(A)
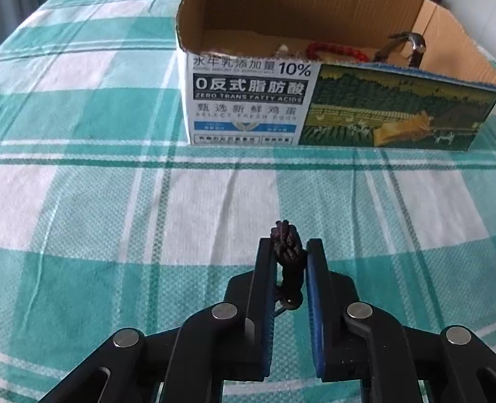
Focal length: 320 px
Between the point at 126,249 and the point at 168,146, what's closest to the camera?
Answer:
The point at 126,249
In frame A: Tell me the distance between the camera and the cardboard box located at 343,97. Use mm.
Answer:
210 millimetres
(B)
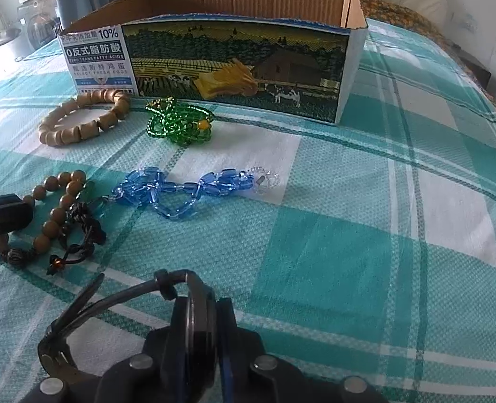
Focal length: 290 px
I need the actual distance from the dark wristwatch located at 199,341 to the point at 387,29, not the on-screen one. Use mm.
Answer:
725 millimetres
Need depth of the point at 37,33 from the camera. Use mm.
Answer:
1704 millimetres
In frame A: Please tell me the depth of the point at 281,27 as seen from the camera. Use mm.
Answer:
351 millimetres
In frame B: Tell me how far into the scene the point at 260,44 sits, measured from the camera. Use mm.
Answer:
197 millimetres
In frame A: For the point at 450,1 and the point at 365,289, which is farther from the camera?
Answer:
The point at 450,1
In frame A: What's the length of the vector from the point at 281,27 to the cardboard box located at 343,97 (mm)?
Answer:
200 millimetres
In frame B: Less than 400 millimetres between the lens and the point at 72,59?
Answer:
Yes
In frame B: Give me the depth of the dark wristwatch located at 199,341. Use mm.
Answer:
85 millimetres
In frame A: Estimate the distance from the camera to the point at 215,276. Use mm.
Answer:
184 millimetres
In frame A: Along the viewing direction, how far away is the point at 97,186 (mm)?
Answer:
212 millimetres
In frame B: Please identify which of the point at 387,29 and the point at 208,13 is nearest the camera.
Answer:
The point at 208,13
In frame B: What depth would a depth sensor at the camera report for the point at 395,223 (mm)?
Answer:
172 millimetres
